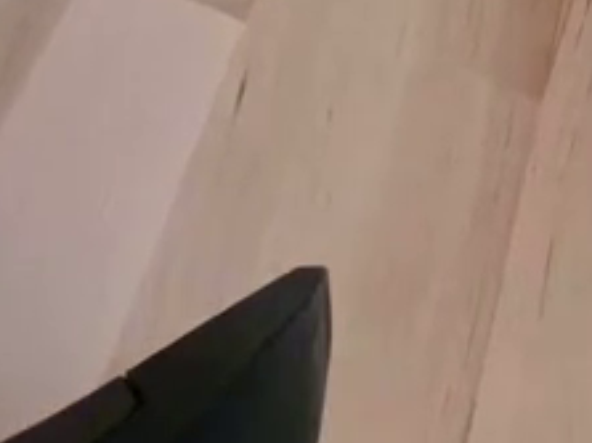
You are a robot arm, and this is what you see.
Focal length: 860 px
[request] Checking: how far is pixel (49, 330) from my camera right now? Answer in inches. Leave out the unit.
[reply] 8.2
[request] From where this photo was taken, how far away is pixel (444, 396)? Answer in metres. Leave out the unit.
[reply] 0.234
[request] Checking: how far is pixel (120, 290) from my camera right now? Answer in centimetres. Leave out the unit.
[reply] 21.5
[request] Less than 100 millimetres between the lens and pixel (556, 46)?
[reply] No
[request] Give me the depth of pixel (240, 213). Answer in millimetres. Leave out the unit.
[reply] 228
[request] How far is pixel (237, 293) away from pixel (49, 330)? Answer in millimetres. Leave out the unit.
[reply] 42
